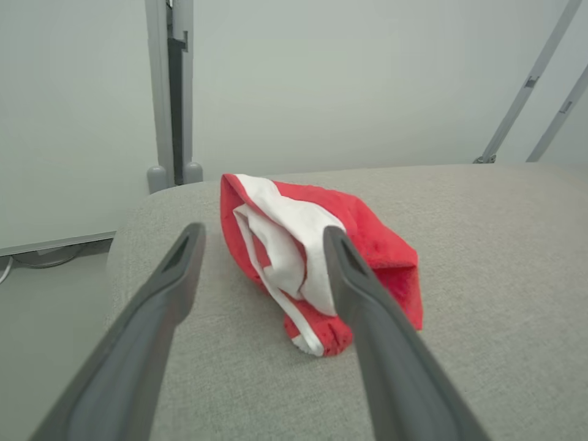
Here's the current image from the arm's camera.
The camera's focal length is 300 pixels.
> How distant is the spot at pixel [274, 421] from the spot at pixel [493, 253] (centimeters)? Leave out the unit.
30.0
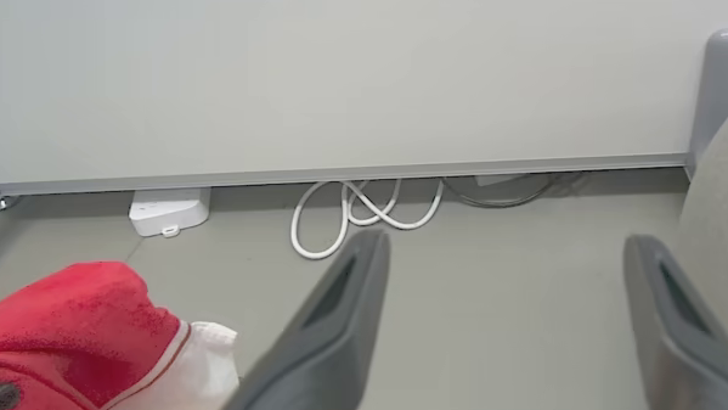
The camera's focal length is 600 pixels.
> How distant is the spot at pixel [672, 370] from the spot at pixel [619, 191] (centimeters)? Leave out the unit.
74.7
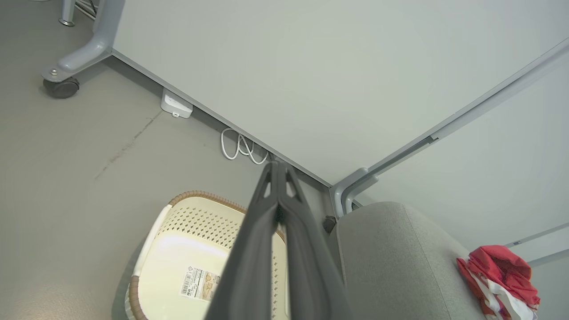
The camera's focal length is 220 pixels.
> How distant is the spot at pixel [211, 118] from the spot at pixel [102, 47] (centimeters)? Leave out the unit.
36.6
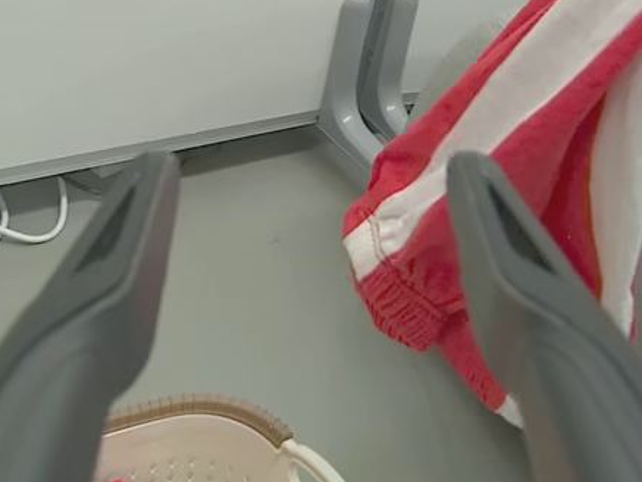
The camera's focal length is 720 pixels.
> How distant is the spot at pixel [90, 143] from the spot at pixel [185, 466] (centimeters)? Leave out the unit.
39.3
